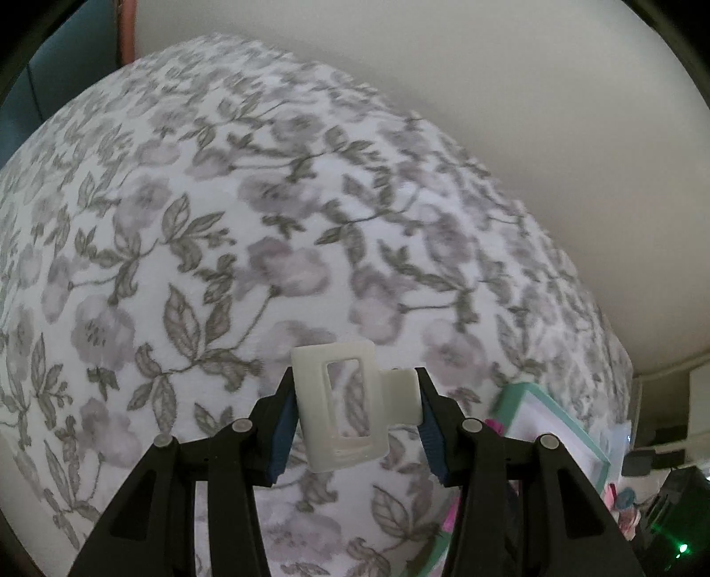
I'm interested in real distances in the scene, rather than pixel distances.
Query: how far apart pixel x=178, y=388 and pixel x=328, y=253
Roughly is fine. Don't use digits.
Result: Sixteen centimetres.
Query: What's the distance between pixel x=337, y=445 and pixel x=144, y=380? Roughly is fine. Don't use digits.
Result: Fifteen centimetres.
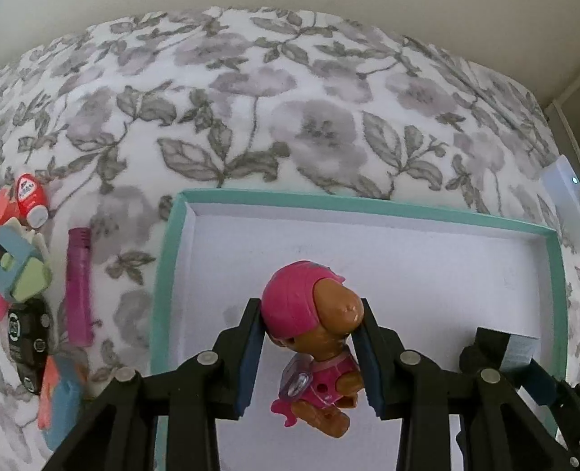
Query: how far apart pixel x=488, y=182 and pixel x=441, y=33
Roughly is fine. Don't use digits.
Result: Twenty-five centimetres.
Query: What's the distance between pixel x=216, y=119 and pixel x=256, y=2? Roughly is fine. Don't use digits.
Result: Twenty-two centimetres.
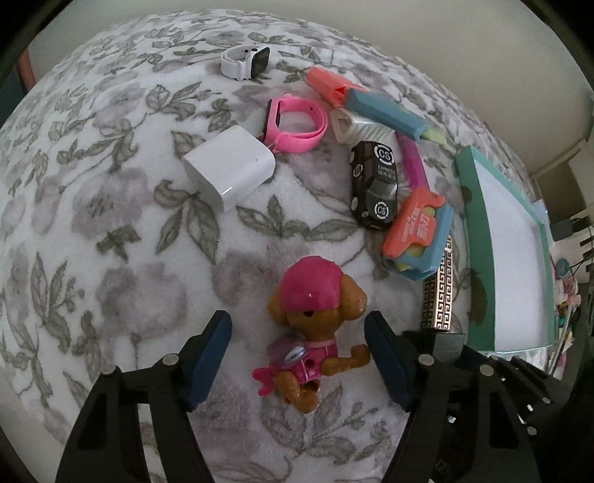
Query: how far apart pixel x=465, y=330 and pixel x=395, y=226
Roughly is fine. Don't use digits.
Result: Twelve centimetres.
Query: What's the distance between pixel x=445, y=234 and pixel x=335, y=199? Roughly is fine. Don't use digits.
Result: Eight centimetres.
